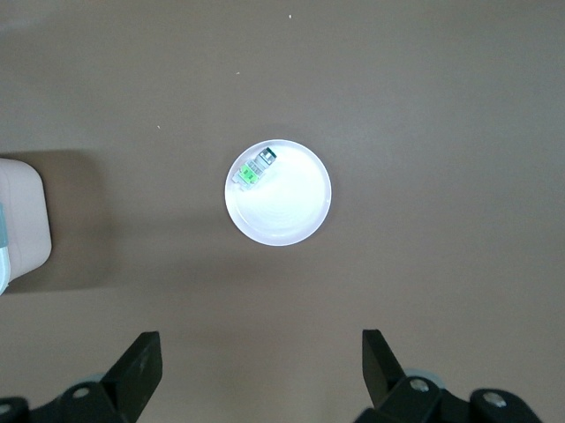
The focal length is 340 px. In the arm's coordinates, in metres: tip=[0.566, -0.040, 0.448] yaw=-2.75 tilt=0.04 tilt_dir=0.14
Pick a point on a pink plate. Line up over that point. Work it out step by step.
Pink plate: pixel (295, 207)
Going straight down, the gripper lands at: (285, 219)
Offset right in the image ≈ 0.017 m
Offset up in the image ≈ 0.021 m
Image right, in the arm's axes = (cos(yaw), sin(yaw)) = (cos(-2.75), sin(-2.75)) = (-0.924, -0.382)
Image up, in the arm's axes = (-sin(yaw), cos(yaw)) = (0.382, -0.924)
Move = offset right · image right + offset up · image up = 0.017 · (-0.924, -0.382) + 0.021 · (0.382, -0.924) = (-0.008, -0.026) m
Goal = tip + move = (0.566, -0.040) + (-0.008, -0.026) = (0.558, -0.066) m
Length of the move = √((-0.008)² + (-0.026)²) = 0.027 m
Lined up already (within 0.02 m)? 0.027 ≥ 0.02, so no
